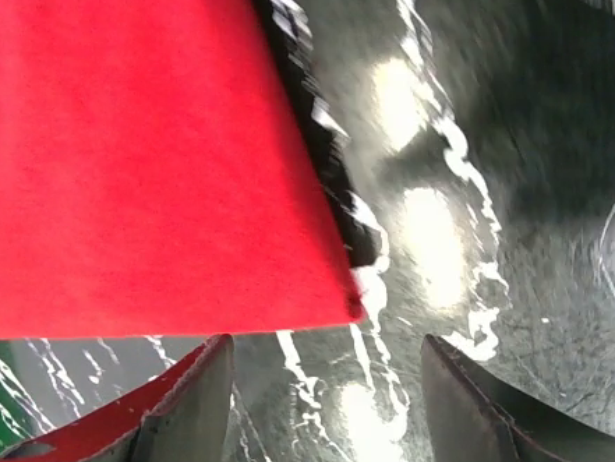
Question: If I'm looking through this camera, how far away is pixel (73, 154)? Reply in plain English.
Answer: From where the picture was taken, pixel (73, 154) is about 0.207 m away.

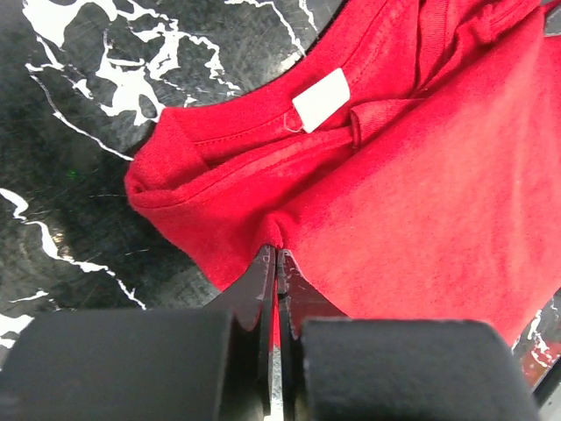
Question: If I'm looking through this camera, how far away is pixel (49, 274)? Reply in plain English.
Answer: From where the picture was taken, pixel (49, 274) is about 0.133 m away.

